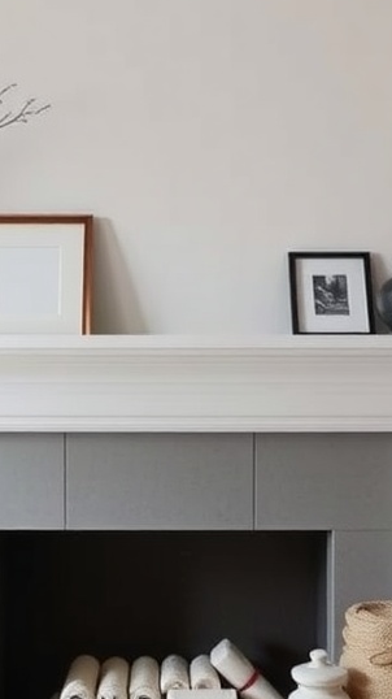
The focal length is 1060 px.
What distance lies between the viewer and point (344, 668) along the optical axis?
8.04ft

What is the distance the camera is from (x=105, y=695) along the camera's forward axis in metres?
2.61

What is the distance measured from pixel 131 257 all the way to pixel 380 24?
887 millimetres

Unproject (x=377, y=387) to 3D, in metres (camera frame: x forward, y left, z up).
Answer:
(2.57, -0.44, -0.09)

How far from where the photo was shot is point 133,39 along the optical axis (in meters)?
2.80

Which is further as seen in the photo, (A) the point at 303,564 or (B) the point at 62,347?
(A) the point at 303,564

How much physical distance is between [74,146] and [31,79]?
207 mm

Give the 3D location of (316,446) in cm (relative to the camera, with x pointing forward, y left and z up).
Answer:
(261, -30, -24)

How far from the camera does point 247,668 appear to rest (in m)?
2.71

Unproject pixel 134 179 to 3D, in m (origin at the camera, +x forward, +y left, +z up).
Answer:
(2.79, 0.16, 0.44)

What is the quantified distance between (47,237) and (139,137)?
0.36m

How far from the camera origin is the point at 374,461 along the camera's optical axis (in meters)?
2.62

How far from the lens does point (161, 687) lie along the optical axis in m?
2.67

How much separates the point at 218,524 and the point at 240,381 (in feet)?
1.18

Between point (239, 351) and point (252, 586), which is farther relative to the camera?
point (252, 586)

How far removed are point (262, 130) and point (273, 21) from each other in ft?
0.93

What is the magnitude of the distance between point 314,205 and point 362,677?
3.90 ft

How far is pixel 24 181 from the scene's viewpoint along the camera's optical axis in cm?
279

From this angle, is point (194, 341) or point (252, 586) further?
point (252, 586)

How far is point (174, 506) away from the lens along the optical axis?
2604 millimetres

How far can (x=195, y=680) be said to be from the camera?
2656 millimetres
